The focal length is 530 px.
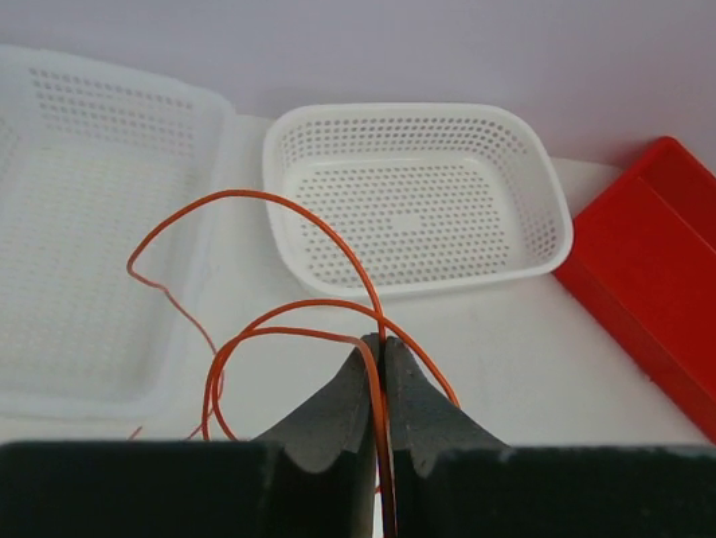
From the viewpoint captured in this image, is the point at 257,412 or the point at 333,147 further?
the point at 333,147

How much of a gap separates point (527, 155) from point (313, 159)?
28.3 cm

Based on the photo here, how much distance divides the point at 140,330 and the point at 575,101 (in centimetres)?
60.9

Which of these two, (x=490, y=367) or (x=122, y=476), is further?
(x=490, y=367)

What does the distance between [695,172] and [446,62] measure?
0.42 m

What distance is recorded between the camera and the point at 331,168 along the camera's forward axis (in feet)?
2.29

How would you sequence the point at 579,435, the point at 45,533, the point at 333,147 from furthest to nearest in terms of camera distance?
the point at 333,147, the point at 579,435, the point at 45,533

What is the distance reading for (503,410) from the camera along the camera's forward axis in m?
0.61

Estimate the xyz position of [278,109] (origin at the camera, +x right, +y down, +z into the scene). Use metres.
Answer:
(-0.108, -0.208, 0.703)

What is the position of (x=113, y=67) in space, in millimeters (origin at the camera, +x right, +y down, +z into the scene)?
(-262, -213, 574)

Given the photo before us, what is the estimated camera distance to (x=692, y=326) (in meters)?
0.72

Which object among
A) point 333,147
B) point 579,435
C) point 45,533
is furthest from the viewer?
point 333,147

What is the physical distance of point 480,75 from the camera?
2.147 feet

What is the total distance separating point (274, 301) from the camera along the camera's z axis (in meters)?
0.61

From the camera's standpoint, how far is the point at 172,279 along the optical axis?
22.68 inches

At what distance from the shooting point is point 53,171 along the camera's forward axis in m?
0.62

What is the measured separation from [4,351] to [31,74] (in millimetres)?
295

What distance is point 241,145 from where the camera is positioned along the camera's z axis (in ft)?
2.26

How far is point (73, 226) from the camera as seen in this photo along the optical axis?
0.59m

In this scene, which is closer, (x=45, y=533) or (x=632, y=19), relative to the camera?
(x=45, y=533)

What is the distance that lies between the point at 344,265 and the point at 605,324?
351mm

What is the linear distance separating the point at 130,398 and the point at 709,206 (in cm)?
81.1

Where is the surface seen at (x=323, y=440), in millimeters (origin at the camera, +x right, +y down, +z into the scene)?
(-6, 25, 76)
